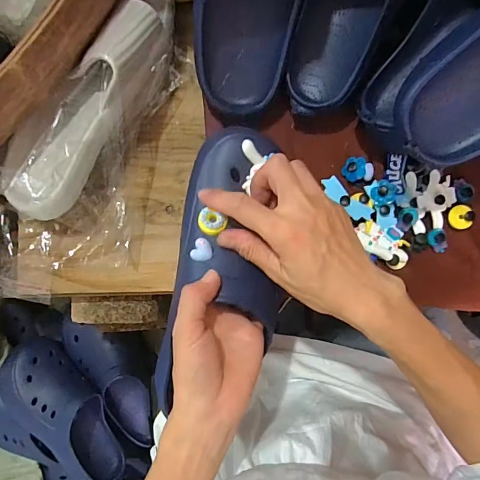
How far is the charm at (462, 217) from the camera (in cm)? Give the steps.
Edges: (447, 217), (475, 217)
True size: about 2.8 cm
Size in pixels = 475 - 447 = 28 px
Focal length: about 390 px
Distance = focal length * true size / size in pixels = 390 * 2.8 / 28 = 39.0 cm
